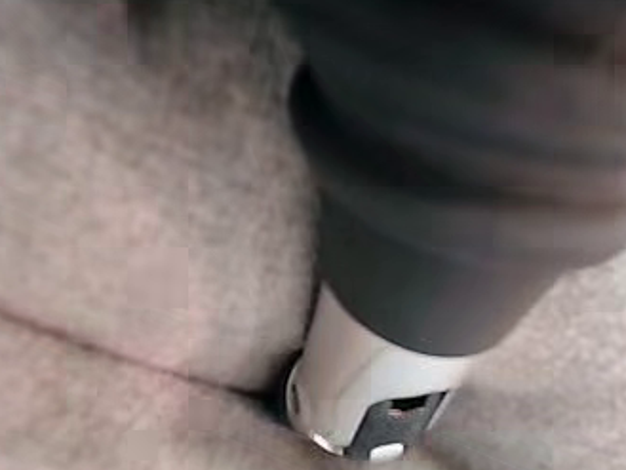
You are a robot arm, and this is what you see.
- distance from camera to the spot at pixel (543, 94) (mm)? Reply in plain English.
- It's 57 mm away.
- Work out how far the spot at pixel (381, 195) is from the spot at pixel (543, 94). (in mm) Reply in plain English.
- Roughly 20 mm in a straight line.
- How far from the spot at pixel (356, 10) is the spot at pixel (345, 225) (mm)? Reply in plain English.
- approx 28 mm
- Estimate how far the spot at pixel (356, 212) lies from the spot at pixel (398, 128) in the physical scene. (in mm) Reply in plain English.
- approx 13 mm
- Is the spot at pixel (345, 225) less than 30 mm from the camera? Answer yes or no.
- no
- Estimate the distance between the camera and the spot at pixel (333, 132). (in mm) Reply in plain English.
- The camera is 69 mm from the spot at pixel (333, 132).
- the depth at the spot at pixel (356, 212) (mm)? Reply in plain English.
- About 72 mm.
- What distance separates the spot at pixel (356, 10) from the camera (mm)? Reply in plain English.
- 58 mm, roughly.
